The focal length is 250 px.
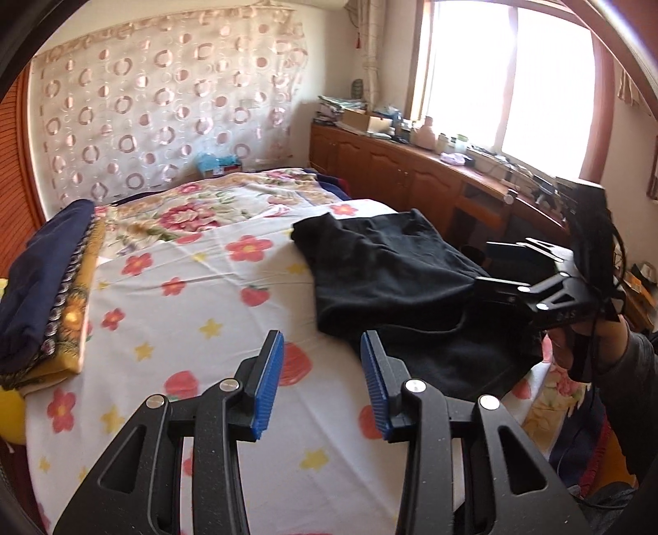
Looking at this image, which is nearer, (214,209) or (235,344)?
(235,344)

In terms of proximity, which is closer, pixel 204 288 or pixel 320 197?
pixel 204 288

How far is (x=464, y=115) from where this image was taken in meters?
1.32

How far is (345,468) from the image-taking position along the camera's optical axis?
0.15 meters

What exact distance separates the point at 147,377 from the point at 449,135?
188.9 centimetres

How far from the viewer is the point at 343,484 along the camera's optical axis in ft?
0.46

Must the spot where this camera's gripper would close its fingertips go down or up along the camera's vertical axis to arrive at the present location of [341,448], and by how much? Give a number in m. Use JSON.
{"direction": "down", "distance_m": 0.096}

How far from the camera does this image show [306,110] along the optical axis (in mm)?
1870

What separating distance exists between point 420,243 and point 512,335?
212 mm

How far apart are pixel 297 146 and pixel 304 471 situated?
2.32 m

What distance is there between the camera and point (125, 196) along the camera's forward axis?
145.4 cm

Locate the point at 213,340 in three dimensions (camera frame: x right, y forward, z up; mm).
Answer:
(-107, 229, -62)

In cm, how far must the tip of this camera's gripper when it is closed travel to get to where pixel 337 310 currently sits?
11.4

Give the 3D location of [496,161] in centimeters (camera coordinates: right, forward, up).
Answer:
(105.9, 116.6, 70.2)

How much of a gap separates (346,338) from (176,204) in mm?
1108

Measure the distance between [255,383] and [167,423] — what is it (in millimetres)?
34

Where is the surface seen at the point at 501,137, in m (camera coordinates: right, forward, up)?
(1.172, 1.172, 0.918)

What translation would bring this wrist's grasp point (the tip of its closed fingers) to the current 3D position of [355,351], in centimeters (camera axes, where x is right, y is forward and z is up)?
(3.1, 10.6, -3.6)

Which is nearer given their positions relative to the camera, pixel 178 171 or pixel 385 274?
pixel 385 274

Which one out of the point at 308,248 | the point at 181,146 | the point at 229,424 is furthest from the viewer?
the point at 181,146

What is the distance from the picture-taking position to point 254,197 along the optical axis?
1.10 meters

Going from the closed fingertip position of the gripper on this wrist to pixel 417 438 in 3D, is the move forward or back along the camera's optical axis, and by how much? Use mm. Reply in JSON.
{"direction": "back", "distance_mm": 77}

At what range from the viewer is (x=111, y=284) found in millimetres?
265

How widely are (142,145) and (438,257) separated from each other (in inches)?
79.15

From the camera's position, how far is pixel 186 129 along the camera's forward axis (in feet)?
4.79

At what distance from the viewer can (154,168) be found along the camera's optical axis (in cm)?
148.9

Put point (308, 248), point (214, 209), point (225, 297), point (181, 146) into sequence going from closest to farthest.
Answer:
point (225, 297), point (308, 248), point (214, 209), point (181, 146)
